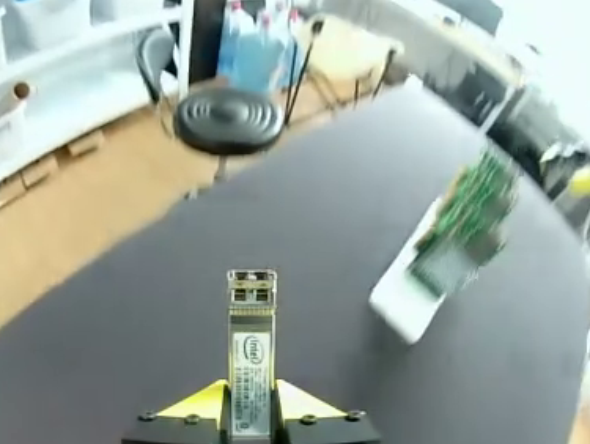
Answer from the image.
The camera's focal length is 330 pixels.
The distance between the lens and the point at (291, 106) is 1764 mm.
Of the optical module seen at (250, 328) and the point at (73, 282), the shallower in depth is the optical module seen at (250, 328).
Between the point at (125, 388) and the optical module seen at (250, 328), the distance is 211 mm.
The distance between the lens and the point at (55, 170) is 1183 mm.
In this photo, of the point at (439, 13) and the point at (73, 355), the one closer to the camera is the point at (73, 355).
The camera sees the point at (125, 388) at a depth of 232 mm.
The depth at the point at (208, 189) is 392 mm.
The actual distance between the point at (439, 13) and the point at (208, 189) is close to 2978 mm.
